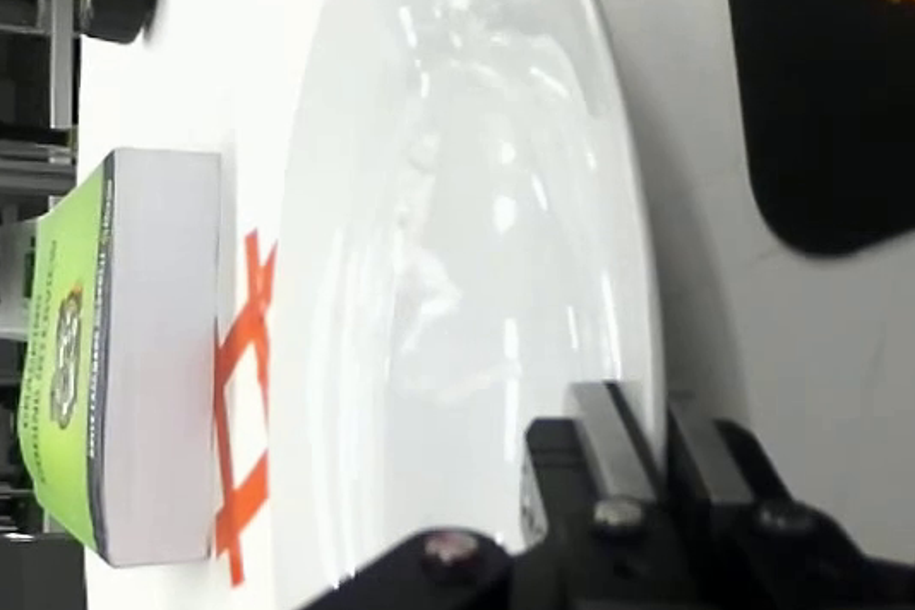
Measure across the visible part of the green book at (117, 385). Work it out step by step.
True span ≈ 17.7 cm
Endpoints: (115, 564), (121, 150)
Span in pixels = sqrt((121 - 115)^2 + (564 - 150)^2) = 414 px
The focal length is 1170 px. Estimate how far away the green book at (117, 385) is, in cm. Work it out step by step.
Depth = focal length * true span / span in pixels = 1170 * 17.7 / 414 = 50.0 cm
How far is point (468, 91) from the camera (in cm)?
25.0
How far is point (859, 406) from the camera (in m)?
0.17
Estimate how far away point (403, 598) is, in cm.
11.3
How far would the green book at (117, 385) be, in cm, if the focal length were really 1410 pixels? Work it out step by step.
Depth = focal length * true span / span in pixels = 1410 * 17.7 / 414 = 60.3 cm
